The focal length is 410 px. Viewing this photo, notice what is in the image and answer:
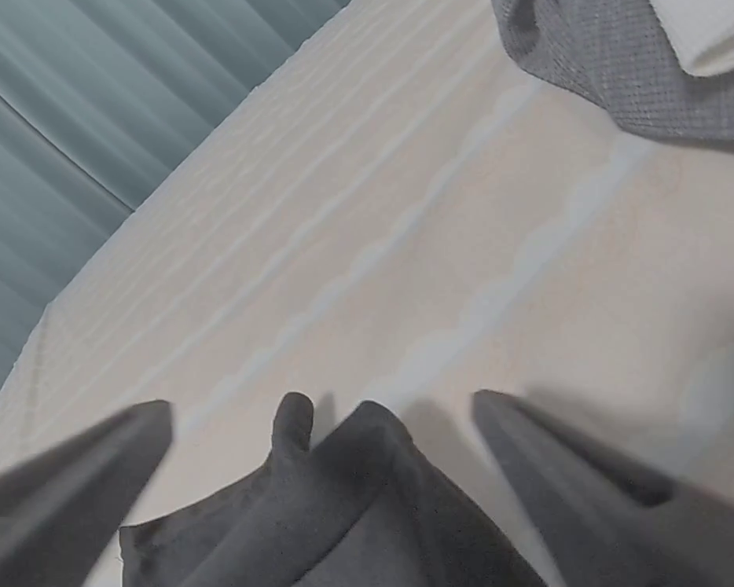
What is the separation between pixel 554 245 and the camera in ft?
0.472

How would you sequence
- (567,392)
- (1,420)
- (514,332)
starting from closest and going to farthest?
(567,392)
(514,332)
(1,420)

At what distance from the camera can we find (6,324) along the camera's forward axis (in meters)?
1.433

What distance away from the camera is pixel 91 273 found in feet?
2.750

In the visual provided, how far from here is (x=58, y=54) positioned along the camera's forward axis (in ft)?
2.924

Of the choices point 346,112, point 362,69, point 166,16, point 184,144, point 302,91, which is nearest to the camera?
point 346,112

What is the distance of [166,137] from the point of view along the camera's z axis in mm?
1158

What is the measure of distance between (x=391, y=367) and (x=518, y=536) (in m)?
0.077

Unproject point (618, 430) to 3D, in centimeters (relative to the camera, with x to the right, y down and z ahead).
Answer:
(6.6, 3.8, 10.1)

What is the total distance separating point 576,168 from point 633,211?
3.5 cm

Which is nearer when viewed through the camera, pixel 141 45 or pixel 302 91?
pixel 302 91

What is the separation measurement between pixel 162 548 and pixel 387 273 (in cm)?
16.2

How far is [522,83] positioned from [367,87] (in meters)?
0.197

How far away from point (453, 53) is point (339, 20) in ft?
1.904

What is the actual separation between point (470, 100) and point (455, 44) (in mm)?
97

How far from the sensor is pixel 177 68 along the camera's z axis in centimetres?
103.5

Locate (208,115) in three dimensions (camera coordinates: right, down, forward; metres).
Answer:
(-0.504, -0.557, 1.151)

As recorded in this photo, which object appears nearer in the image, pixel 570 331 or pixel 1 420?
pixel 570 331

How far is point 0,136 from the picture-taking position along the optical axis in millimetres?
975

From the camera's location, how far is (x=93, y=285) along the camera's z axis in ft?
2.381

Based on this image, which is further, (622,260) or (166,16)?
(166,16)

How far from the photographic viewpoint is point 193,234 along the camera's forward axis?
17.49 inches

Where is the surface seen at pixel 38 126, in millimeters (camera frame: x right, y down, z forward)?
(-1085, -503, 1001)
